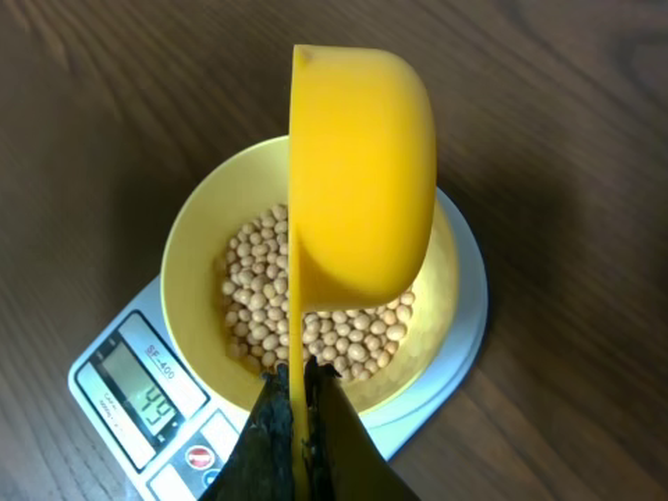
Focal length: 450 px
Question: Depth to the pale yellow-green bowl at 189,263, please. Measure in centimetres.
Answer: ~19.6 cm

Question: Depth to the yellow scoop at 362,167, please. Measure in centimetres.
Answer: ~9.0 cm

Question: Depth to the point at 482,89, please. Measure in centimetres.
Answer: ~29.1 cm

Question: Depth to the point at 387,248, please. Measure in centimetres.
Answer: ~9.3 cm

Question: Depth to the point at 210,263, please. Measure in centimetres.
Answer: ~20.8 cm

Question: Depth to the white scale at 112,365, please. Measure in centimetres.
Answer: ~23.9 cm

